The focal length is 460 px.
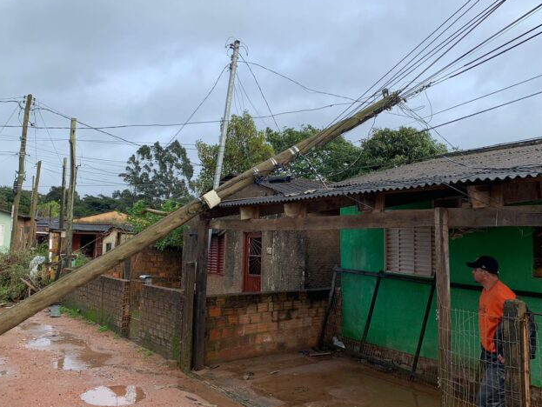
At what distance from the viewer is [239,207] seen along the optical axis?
24.0ft

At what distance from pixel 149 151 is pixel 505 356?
47215 mm

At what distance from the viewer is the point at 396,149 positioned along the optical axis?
17.4 metres

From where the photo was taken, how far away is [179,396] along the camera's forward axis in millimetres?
6568

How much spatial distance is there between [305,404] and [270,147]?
1462cm

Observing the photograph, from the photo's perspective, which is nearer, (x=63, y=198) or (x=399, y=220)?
(x=399, y=220)

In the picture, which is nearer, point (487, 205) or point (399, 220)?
point (487, 205)

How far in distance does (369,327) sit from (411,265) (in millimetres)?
1508

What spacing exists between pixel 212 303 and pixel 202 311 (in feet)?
0.93

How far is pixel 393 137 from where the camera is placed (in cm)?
1720

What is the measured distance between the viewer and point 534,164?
164 inches

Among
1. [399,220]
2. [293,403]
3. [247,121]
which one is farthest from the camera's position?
[247,121]

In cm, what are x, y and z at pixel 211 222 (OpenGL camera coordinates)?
(-103, -33, -808)

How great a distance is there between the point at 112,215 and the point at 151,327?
3666 centimetres

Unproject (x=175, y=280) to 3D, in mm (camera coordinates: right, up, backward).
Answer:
(-3521, -2843, -17078)

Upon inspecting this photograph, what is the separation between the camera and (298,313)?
29.9 feet

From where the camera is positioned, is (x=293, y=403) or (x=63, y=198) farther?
(x=63, y=198)

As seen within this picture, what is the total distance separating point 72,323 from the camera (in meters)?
12.3

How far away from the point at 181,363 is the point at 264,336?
1.66m

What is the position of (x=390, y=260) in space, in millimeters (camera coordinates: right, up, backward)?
(2208, -1055, -8339)

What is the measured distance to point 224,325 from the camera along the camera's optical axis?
823cm

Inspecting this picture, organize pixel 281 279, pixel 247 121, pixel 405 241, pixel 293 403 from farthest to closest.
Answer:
pixel 247 121
pixel 281 279
pixel 405 241
pixel 293 403

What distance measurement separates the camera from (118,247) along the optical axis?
18.1ft
